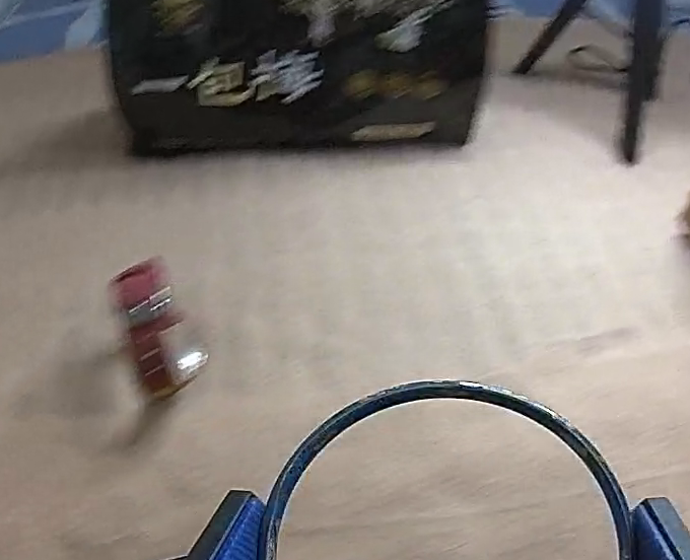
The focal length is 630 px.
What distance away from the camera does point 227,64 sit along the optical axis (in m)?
0.363

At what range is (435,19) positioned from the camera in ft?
1.163

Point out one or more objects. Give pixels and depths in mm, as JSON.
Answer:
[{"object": "red-strapped watch", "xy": [154, 337], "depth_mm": 242}, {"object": "small black tripod", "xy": [646, 8], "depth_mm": 371}, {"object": "black printed bag", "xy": [298, 25], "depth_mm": 354}]

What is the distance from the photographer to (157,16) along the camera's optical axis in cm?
34.2

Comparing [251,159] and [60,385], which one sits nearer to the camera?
[60,385]

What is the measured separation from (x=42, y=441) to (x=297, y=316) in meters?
0.137

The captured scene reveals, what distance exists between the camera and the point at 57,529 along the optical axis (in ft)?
0.742

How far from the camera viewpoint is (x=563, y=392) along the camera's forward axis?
0.897 feet

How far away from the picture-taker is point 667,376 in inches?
10.93

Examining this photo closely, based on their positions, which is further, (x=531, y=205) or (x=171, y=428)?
(x=531, y=205)

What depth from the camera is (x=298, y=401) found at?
0.271 meters

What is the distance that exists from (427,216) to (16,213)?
0.258 meters

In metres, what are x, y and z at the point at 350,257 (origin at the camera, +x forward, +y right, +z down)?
(0.333, 0.003, -0.012)

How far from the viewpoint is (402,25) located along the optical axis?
0.357 metres

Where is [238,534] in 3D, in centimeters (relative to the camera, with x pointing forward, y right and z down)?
(9.8, -1.9, 4.2)

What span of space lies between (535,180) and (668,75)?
262mm

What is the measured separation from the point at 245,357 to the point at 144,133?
0.610ft

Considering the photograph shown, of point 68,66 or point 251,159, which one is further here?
point 68,66
